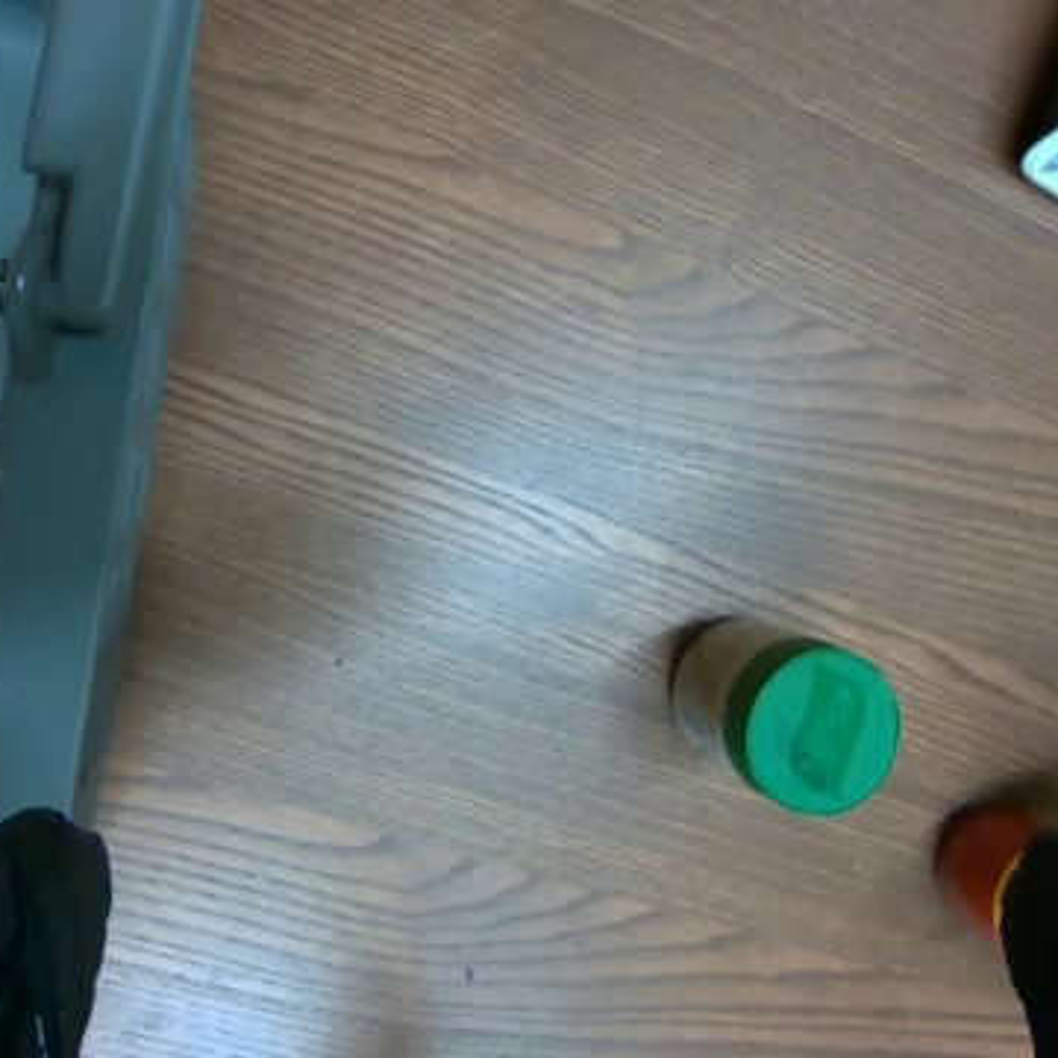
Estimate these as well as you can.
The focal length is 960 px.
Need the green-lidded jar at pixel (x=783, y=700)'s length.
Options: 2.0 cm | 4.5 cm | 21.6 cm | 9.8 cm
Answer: 9.8 cm
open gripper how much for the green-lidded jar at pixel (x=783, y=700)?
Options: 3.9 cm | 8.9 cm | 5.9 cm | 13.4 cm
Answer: 5.9 cm
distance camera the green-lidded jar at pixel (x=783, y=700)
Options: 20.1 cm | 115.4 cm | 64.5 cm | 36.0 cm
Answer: 36.0 cm
